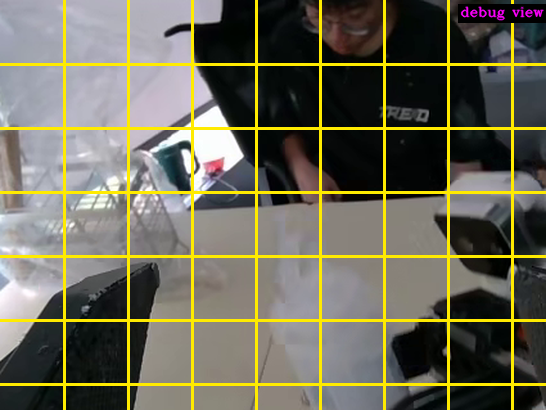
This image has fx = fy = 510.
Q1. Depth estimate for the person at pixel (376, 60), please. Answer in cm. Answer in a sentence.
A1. That's 92.2 centimetres.

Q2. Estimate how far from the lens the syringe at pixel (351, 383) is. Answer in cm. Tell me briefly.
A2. 20.3 centimetres.

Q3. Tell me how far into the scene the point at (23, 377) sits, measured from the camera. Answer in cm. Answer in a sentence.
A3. That's 6.1 centimetres.

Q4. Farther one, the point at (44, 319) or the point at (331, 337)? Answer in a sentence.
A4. The point at (331, 337) is the more distant one.

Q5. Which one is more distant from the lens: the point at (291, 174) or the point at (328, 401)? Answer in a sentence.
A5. The point at (291, 174) is deeper.

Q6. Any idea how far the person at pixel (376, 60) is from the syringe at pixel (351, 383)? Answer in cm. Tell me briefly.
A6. Estimated: 80.6 centimetres.

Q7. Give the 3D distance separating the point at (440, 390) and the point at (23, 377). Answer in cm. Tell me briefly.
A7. Just about 18.9 centimetres.

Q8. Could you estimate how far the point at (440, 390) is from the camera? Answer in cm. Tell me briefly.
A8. Roughly 20.9 centimetres from the viewpoint.

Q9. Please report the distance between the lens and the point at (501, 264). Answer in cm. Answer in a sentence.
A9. I'd estimate 23.6 centimetres.

